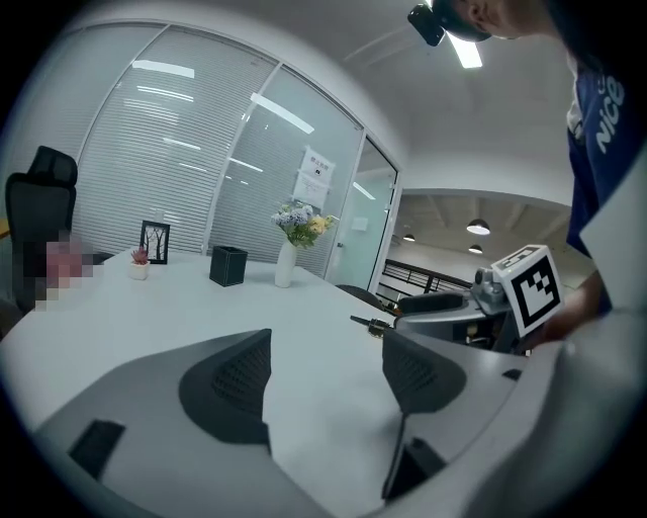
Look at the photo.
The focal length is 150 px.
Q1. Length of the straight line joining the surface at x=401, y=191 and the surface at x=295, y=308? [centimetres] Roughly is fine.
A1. 246 cm.

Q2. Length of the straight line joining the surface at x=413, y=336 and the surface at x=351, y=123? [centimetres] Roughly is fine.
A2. 193 cm.

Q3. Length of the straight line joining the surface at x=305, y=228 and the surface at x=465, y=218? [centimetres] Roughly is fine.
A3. 394 cm.

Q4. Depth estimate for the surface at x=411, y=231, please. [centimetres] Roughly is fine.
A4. 362 cm.

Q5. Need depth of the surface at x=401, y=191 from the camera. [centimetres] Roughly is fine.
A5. 216 cm.

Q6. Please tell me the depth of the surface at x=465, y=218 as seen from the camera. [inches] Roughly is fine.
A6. 105 in.

